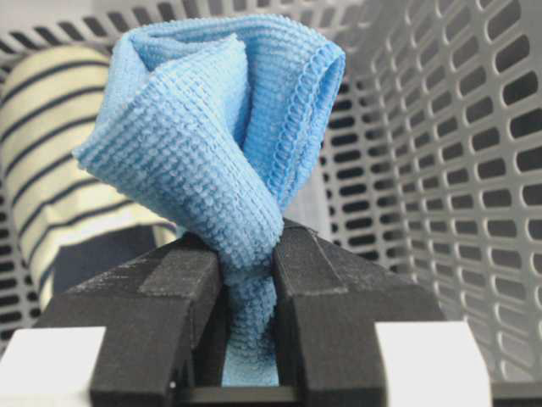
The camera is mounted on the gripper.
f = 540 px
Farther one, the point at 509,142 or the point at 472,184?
The point at 472,184
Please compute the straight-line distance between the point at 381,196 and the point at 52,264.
9.7 inches
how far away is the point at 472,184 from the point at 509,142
1.8 inches
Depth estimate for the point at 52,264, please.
12.1 inches
